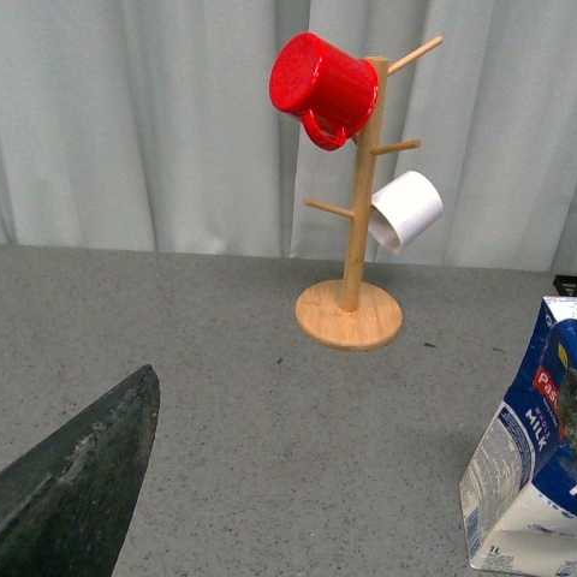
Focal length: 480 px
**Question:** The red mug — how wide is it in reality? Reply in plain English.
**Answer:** Close to 9.1 cm.

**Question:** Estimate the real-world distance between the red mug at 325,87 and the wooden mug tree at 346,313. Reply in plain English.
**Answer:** roughly 27.3 cm

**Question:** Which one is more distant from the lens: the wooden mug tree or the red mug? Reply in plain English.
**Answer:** Farther: the wooden mug tree

